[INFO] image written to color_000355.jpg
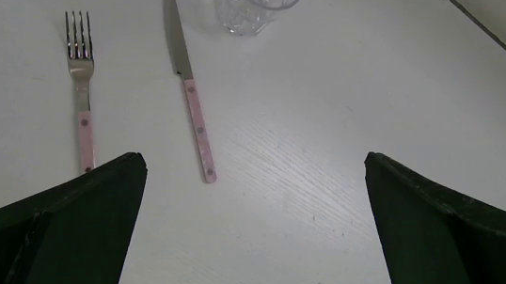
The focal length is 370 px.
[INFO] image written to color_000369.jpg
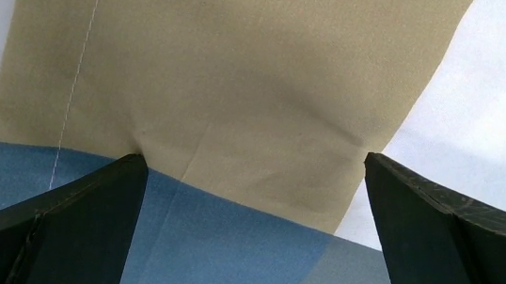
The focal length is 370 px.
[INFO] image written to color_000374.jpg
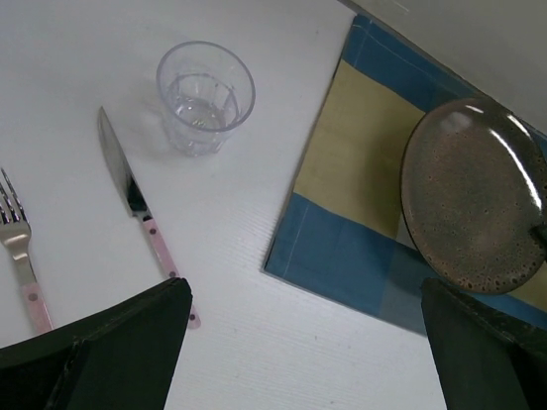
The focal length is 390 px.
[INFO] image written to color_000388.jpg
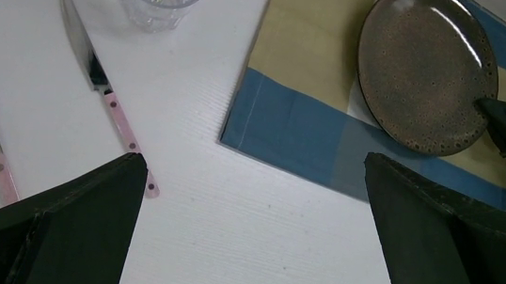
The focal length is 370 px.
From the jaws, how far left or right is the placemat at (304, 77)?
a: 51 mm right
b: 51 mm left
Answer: a
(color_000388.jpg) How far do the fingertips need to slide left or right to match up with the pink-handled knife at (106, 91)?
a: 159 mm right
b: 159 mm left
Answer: b
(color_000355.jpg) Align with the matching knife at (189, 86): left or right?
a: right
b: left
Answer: b
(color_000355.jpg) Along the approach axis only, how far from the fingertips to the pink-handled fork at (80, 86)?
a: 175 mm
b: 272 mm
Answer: a
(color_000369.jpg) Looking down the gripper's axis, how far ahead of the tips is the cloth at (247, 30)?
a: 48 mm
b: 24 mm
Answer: b
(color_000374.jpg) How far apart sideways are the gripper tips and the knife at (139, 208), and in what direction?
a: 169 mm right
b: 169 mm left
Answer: b
